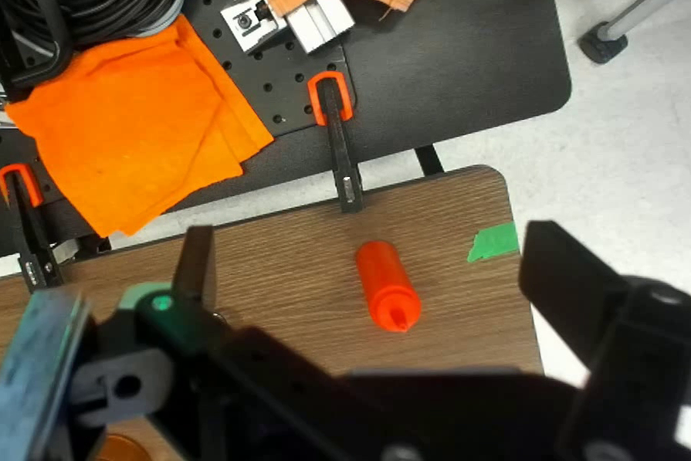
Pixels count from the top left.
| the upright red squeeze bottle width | 34 millimeters |
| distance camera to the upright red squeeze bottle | 389 millimeters |
